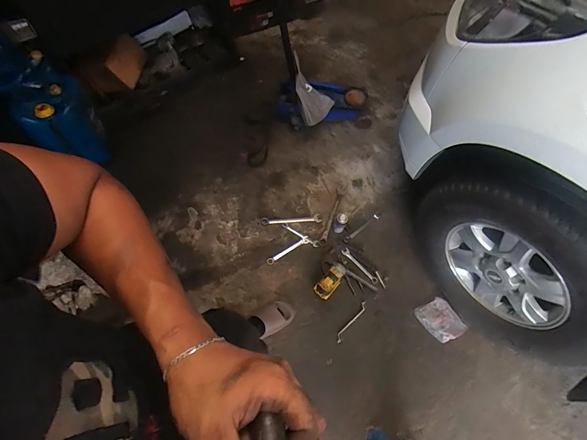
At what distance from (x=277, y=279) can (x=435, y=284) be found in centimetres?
70.2

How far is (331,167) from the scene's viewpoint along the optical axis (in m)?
1.70

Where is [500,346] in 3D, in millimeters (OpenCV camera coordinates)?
(872, 533, 1337)

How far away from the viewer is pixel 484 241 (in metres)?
1.12

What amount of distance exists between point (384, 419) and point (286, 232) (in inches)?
34.31

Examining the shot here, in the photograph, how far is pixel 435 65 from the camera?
1006 millimetres

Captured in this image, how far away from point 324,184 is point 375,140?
429 millimetres

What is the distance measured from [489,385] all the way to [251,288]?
41.60 inches

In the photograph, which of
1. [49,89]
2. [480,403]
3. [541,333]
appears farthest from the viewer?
[49,89]

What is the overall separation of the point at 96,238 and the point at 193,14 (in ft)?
6.36

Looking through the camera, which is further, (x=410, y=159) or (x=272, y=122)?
(x=272, y=122)

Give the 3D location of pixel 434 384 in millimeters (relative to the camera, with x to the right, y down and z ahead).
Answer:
(568, 665, 1281)

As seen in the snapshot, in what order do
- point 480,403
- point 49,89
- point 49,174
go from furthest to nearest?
1. point 49,89
2. point 480,403
3. point 49,174

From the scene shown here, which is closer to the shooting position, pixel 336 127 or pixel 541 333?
pixel 541 333

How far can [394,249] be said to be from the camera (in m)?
1.50

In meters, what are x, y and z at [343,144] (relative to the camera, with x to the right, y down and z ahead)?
(0.283, -0.424, 1.787)

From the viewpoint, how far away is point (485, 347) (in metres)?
1.34

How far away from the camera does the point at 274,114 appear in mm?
1755

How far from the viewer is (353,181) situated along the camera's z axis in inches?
65.95

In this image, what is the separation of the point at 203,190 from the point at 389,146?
1.03 m

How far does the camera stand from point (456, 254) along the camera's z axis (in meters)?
1.28

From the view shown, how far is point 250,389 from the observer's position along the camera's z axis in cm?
22.4

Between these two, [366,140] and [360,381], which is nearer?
[360,381]
